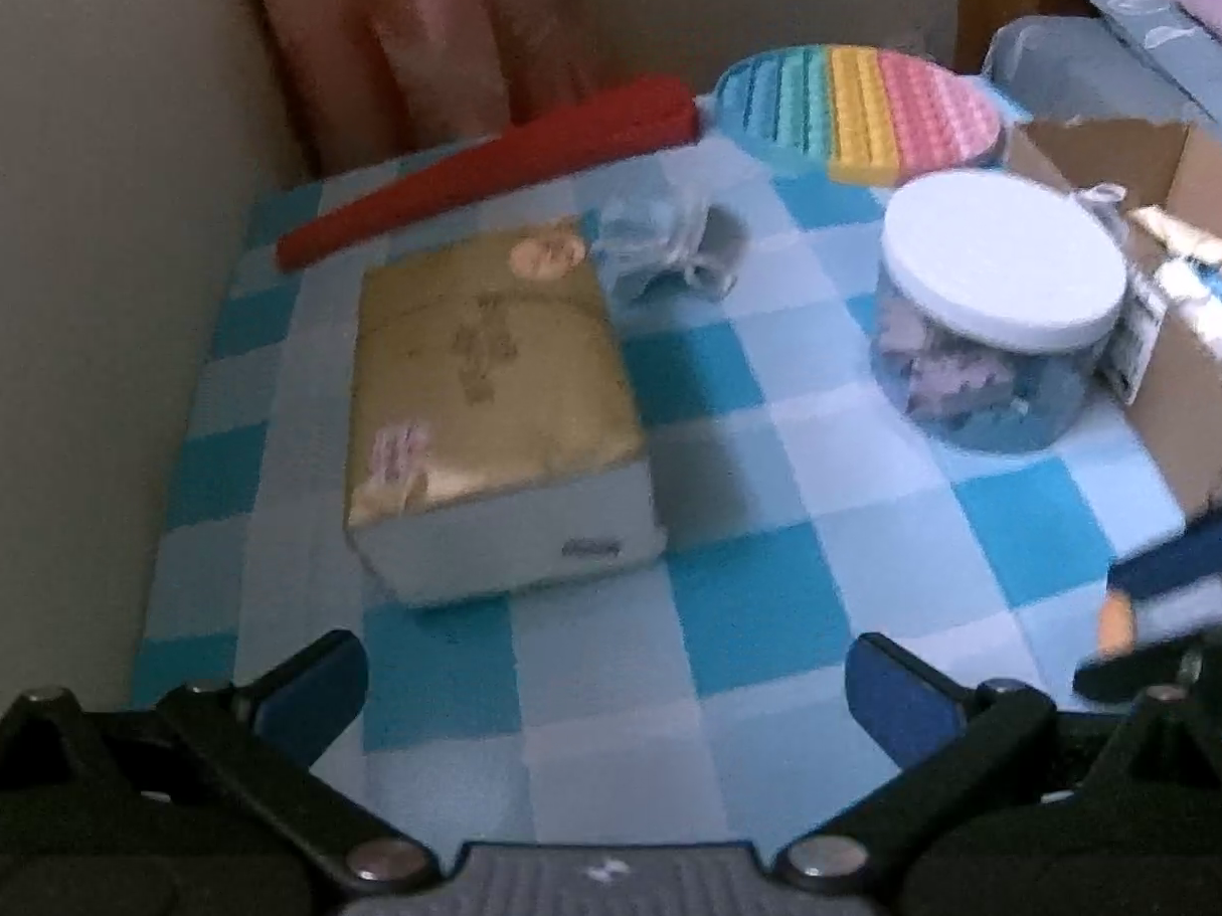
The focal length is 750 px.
If the white lid gets towed away from the middle of the image, which side goes first, left or right?
right
Going by the picture, should the white lid be shifted left or right to make it more off-centre?
right
